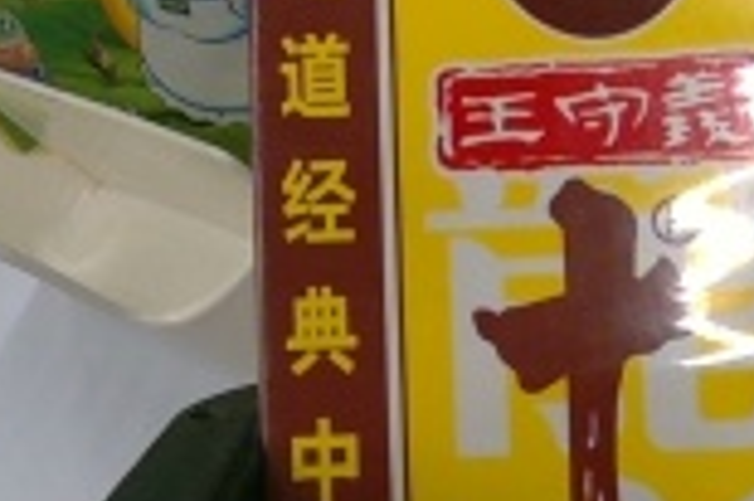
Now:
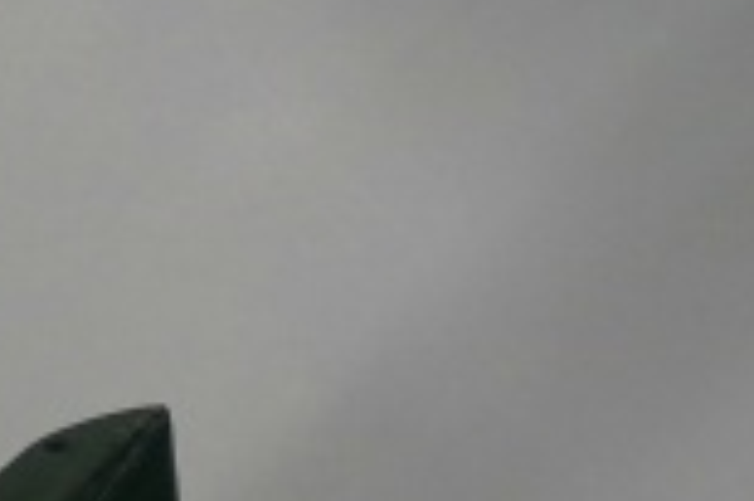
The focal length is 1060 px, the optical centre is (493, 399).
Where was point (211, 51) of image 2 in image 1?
out of view
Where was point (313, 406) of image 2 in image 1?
out of view
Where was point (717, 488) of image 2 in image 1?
out of view
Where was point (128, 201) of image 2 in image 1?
out of view
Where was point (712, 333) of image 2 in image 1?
out of view
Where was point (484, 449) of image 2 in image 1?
out of view
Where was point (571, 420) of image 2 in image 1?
out of view
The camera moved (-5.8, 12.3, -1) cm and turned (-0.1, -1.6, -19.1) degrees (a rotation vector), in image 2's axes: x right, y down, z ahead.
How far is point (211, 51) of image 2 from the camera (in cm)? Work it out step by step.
Match in image 1: out of view, so can't triangulate
Estimated depth ≈ 27.1 cm
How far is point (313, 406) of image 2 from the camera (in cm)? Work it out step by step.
Match in image 1: out of view, so can't triangulate
Estimated depth ≈ 20.1 cm
